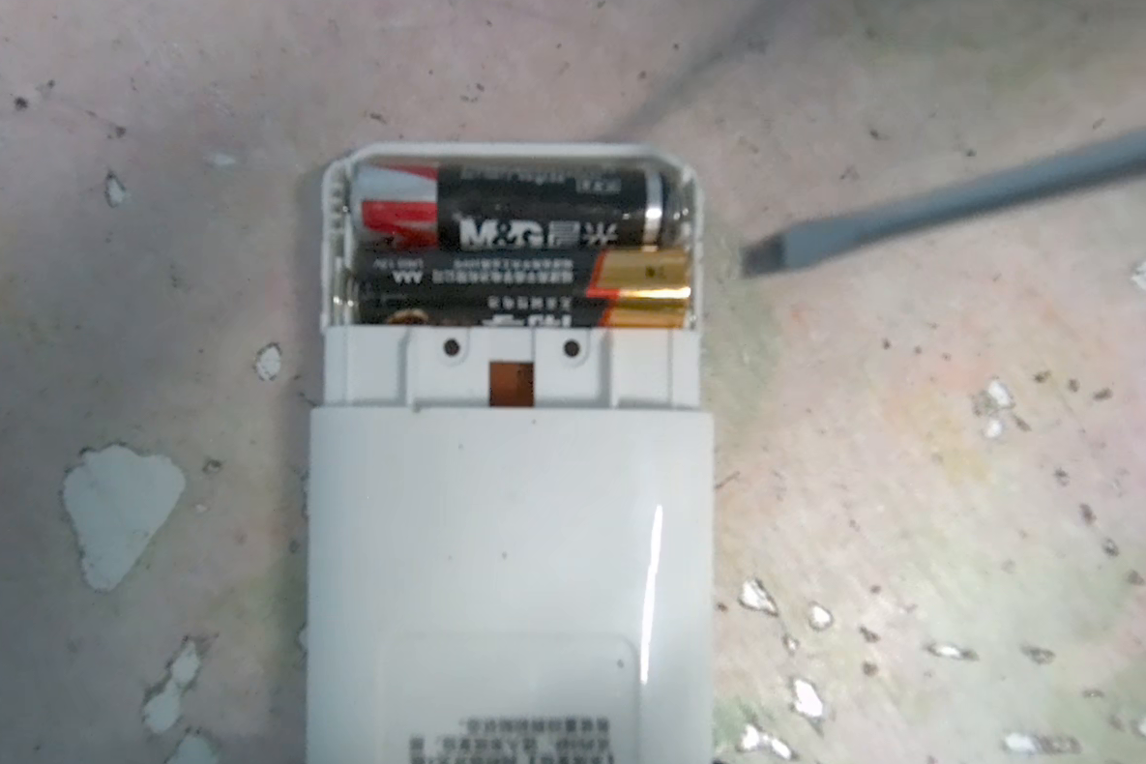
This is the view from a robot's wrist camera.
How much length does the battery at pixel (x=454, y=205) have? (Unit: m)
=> about 0.044 m
